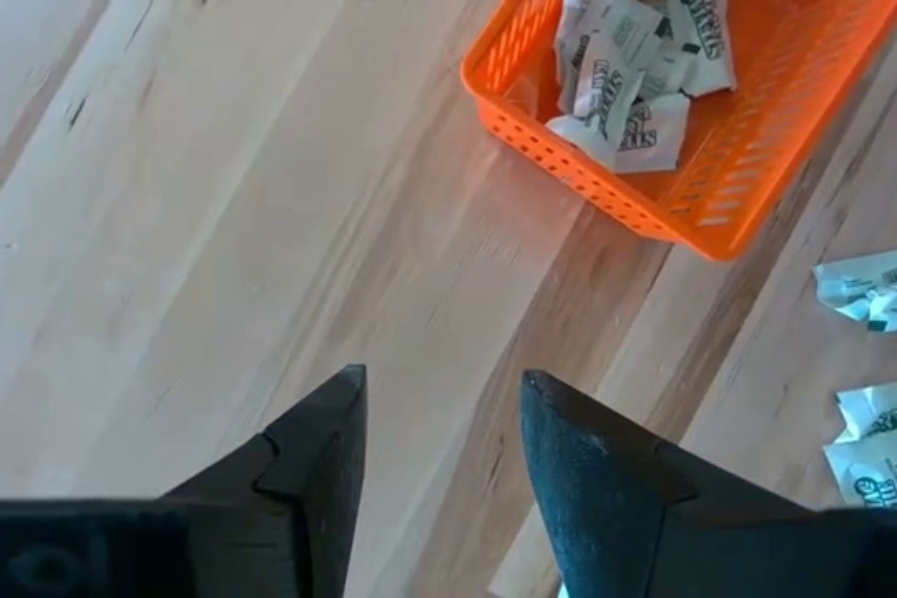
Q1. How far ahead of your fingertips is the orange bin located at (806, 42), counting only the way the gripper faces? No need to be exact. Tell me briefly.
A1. 15 cm from the fingertips.

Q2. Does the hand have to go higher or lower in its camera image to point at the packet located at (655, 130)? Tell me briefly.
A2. Move the hand up.

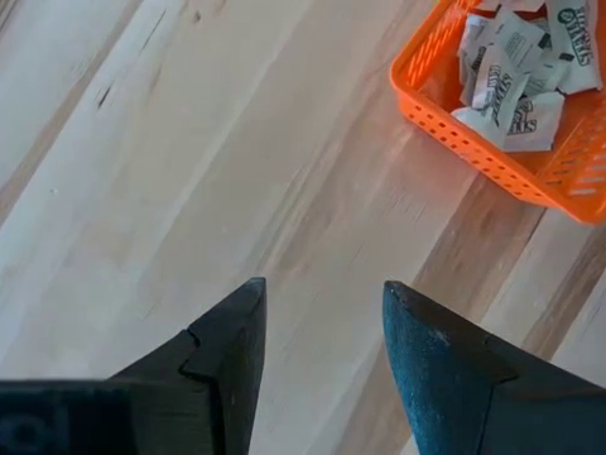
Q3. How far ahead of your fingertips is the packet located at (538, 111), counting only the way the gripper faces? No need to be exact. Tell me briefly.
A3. 13 cm from the fingertips.

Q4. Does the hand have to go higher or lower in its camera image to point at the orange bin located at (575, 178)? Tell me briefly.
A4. Move the hand up.

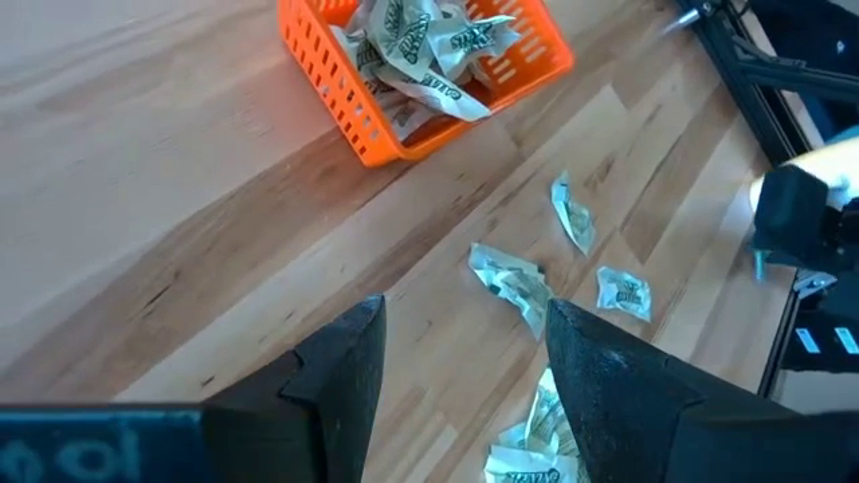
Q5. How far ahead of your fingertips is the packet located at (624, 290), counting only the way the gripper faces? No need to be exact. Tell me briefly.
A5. 21 cm from the fingertips.

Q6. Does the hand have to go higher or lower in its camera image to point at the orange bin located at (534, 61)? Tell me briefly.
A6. Move the hand up.

